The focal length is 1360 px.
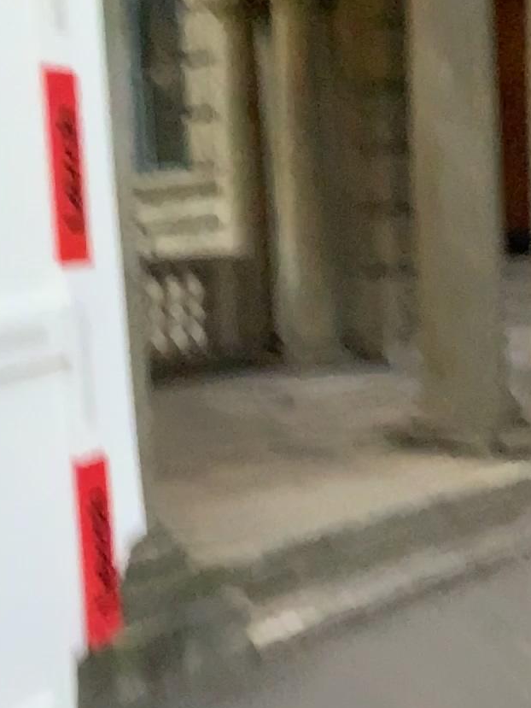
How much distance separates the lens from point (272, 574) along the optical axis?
15.2ft

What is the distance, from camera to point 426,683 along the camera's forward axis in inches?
156

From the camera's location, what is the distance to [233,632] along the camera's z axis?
13.4ft

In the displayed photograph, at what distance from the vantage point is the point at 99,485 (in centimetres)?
354

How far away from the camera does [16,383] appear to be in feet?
10.6

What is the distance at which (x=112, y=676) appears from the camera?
3710 mm
